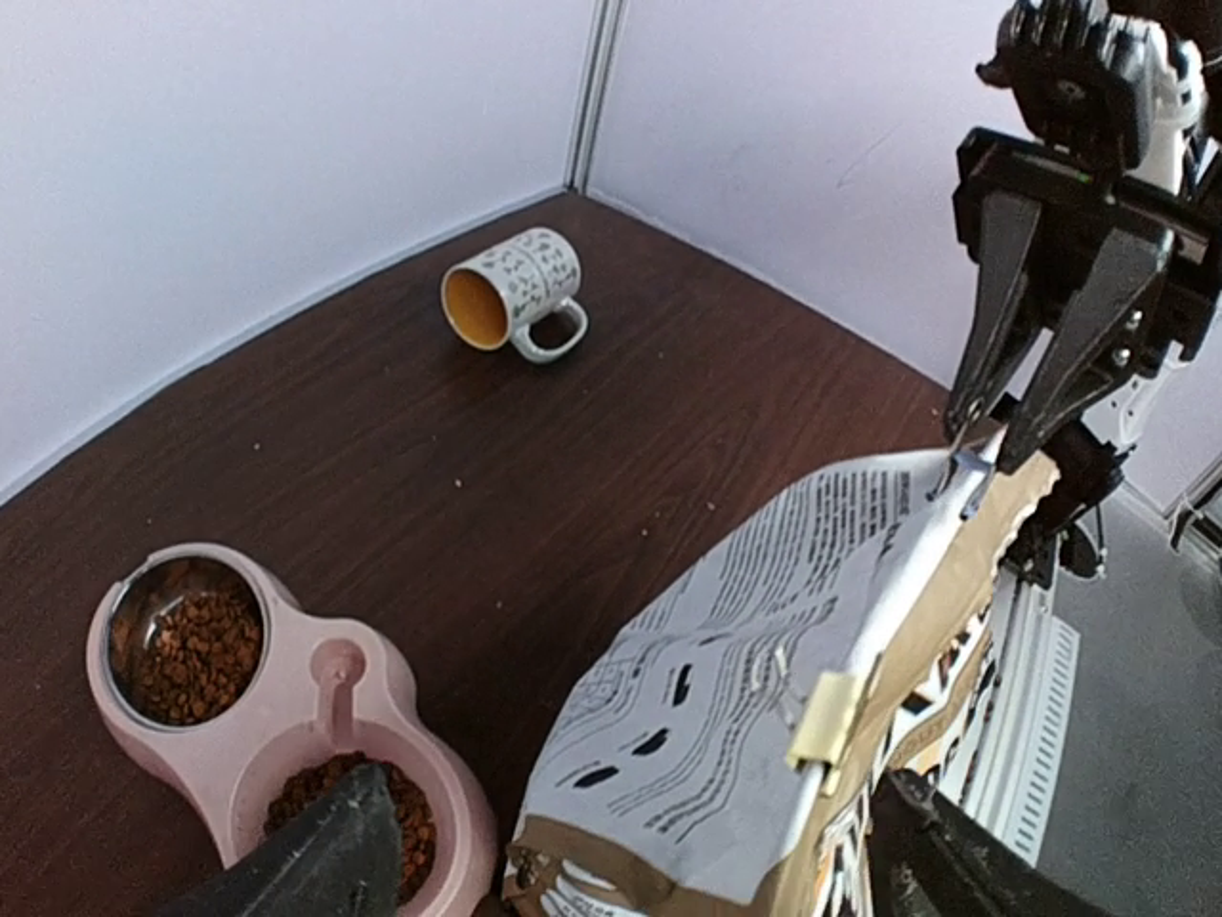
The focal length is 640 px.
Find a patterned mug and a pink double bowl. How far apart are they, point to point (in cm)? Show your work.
Patterned mug: at (520, 281), depth ~ 56.0 cm
Pink double bowl: at (329, 692), depth ~ 32.3 cm
Gap across the image ~ 30.6 cm
Depth gap = 56.0 - 32.3 = 23.7 cm
Total distance = sqrt(gap across the image**2 + depth gap**2) = sqrt(30.6**2 + 23.7**2) = 38.7 cm
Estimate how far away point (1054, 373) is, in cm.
15.3
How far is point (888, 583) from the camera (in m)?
0.172
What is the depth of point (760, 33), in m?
0.663
